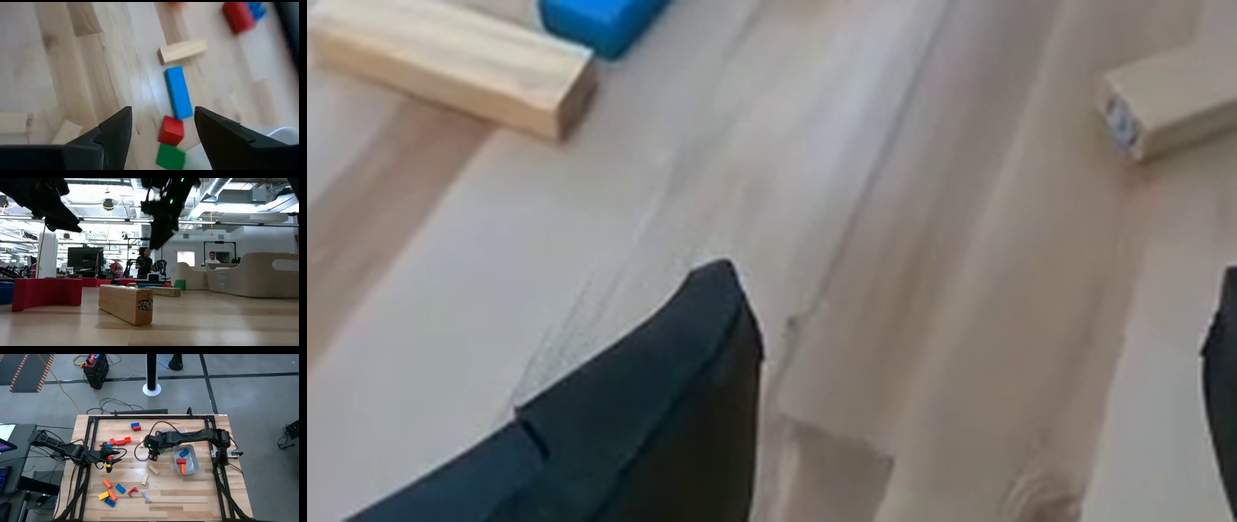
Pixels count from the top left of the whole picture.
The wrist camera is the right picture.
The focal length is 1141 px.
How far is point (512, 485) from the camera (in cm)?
6.5
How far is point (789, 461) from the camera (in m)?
0.26
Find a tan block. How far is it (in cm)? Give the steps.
Pixel: (449, 57)
Edges: (313, 7), (586, 101)
Size in the image = sqrt((586 - 313)**2 + (101 - 7)**2) = 289 px
Real size ~ 8.0 cm
Distance from the camera = focal length * real size / size in the image = 1141 * 8.0 / 289 = 31.6 cm
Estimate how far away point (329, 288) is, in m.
0.27
